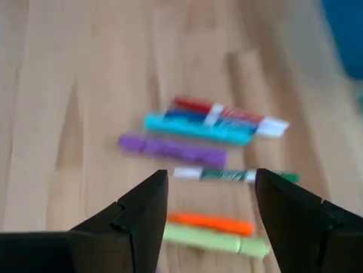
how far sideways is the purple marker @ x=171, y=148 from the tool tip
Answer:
3 centimeters left
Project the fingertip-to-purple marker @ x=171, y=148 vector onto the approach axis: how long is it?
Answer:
15 centimeters
